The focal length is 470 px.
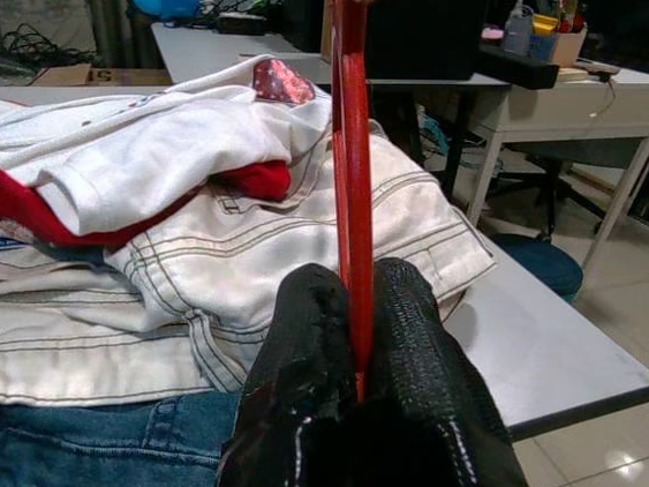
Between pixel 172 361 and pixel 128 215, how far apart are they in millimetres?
66

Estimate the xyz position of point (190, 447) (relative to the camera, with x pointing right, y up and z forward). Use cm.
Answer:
(-5.0, -7.6, 17.2)

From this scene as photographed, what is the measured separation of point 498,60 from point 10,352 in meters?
1.039

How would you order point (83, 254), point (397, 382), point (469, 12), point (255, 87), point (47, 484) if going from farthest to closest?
1. point (469, 12)
2. point (255, 87)
3. point (83, 254)
4. point (47, 484)
5. point (397, 382)

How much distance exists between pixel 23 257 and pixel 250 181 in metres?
0.116

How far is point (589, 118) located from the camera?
1.095m

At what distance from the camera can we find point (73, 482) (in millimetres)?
161

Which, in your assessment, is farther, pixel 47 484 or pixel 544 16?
pixel 544 16

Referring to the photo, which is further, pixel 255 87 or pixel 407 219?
pixel 255 87

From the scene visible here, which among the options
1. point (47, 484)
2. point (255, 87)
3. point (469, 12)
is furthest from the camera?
point (469, 12)

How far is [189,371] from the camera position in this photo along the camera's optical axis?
0.634 ft

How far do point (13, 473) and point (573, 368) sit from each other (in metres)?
0.269

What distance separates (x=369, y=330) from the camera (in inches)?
2.72

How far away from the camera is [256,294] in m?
0.191

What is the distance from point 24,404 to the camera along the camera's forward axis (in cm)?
17.2

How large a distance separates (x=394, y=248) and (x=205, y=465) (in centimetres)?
12.6

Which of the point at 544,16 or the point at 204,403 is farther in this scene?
the point at 544,16

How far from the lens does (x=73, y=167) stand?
204 mm

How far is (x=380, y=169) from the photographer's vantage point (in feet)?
0.900

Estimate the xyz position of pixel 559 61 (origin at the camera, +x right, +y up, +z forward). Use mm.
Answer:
(540, 417, 1077)

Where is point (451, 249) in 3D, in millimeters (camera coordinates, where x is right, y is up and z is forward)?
(67, -3, 247)

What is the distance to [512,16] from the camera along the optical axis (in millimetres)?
1048

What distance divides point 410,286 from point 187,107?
22.1 centimetres
